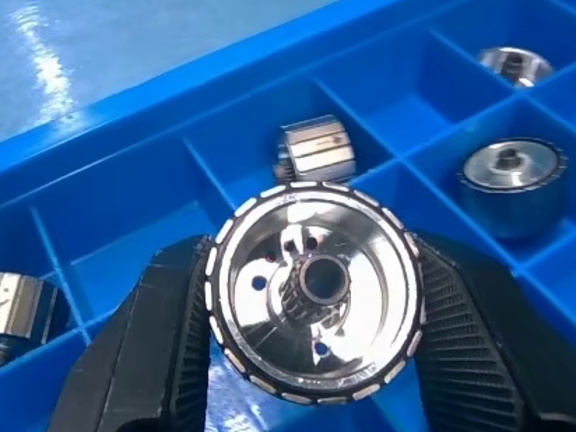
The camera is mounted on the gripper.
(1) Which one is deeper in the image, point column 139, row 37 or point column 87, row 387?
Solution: Point column 139, row 37
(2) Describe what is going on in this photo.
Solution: A gripper with two black, ridged fingers is holding a shiny round metal part with a hollow splined shaft in its center. Below it is a blue tray divided into compartments, some of which hold other cylindrical metal parts. A pale blue, shiny surface shows in the upper left.
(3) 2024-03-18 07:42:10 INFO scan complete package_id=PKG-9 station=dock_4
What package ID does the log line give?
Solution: PKG-9
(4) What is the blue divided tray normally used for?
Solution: Sorting and storing parts
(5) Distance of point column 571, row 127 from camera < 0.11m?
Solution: No
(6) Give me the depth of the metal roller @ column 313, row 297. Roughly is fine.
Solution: 0.09m
